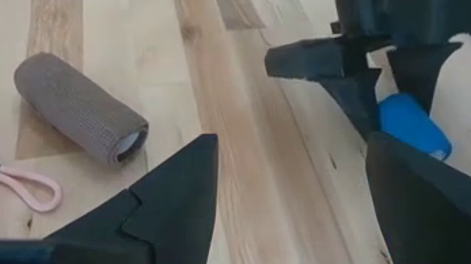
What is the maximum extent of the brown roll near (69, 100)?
~106 mm
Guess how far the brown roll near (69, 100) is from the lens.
~308 mm
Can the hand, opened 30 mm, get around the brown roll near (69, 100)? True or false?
false
